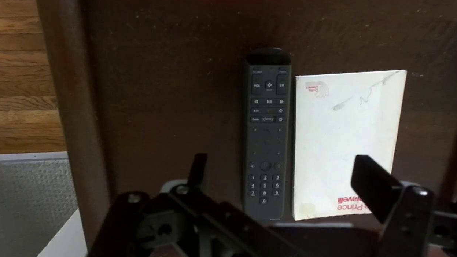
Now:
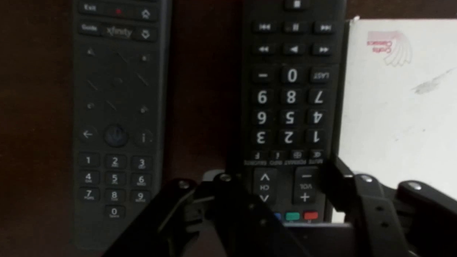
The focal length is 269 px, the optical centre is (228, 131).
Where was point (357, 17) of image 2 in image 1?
[299, 75]
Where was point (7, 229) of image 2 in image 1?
[131, 185]
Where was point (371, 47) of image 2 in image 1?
[308, 89]
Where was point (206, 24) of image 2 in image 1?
[226, 82]
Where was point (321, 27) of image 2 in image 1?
[278, 87]
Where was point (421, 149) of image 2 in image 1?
[339, 137]
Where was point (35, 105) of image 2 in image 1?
[146, 124]
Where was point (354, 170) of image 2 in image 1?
[305, 149]
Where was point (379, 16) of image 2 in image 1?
[311, 73]
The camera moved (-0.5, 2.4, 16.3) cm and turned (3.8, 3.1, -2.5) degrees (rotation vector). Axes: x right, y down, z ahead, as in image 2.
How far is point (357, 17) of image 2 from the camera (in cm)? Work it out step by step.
Match in image 1: (299, 75)
Lens distortion: small
Without the rotation = (299, 75) rotated by (-3.8, -3.1, 2.5) degrees = (285, 97)
Parallax in y = 97 - 17 = 80 px
Pixels from centre = 97 - 131 = -34 px
Depth = (focal length * move down - pixels from centre * move ahead) / parallax = (269 * 2.4 - (-34) * 16.3) / 80 = (645.6 - (-554.2)) / 80 = 1199.8 / 80 = 15.0 cm
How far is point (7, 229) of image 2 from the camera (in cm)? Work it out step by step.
Match in image 1: (131, 185)
Lens distortion: small
Without the rotation = (131, 185) rotated by (-3.8, -3.1, 2.5) degrees = (110, 200)
Parallax in x = 110 - 7 = 103 px
Pixels from centre = 110 - 228 = -118 px
Depth = (focal length * move right - pixels from centre * move ahead) / parallax = (269 * (-0.5) - (-118) * 16.3) / 103 = (-134.5 - (-1923.4)) / 103 = 1788.9 / 103 = 17.4 cm
